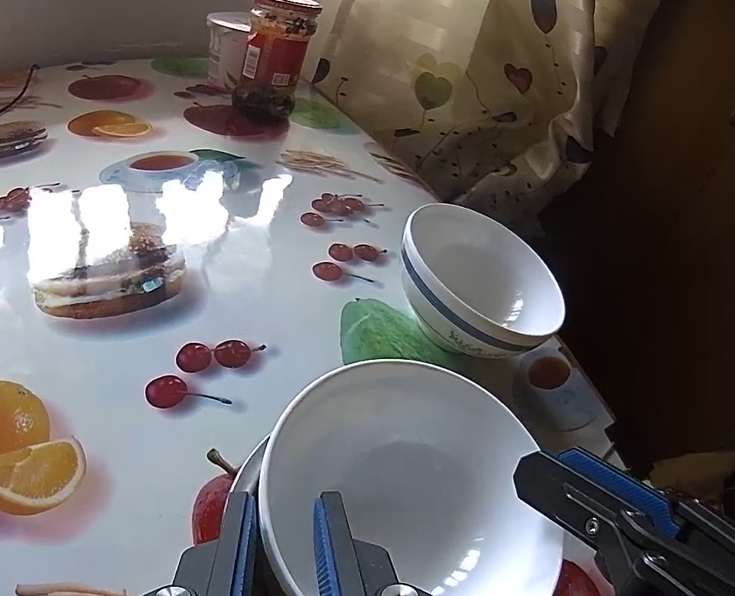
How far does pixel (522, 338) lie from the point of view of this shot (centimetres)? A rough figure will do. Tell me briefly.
Measured from the camera, pixel (522, 338) is 24 cm away.
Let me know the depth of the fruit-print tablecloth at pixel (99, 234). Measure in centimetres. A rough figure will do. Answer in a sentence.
The z-distance from the camera to the fruit-print tablecloth at pixel (99, 234) is 27 cm.
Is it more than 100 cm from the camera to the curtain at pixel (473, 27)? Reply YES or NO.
NO
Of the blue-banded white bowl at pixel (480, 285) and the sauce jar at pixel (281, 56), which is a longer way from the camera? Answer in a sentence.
Between the blue-banded white bowl at pixel (480, 285) and the sauce jar at pixel (281, 56), the more distant from the lens is the sauce jar.
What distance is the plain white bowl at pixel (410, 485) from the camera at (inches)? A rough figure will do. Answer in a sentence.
The depth of the plain white bowl at pixel (410, 485) is 6 in.
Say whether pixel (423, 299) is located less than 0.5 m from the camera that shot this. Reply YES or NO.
YES
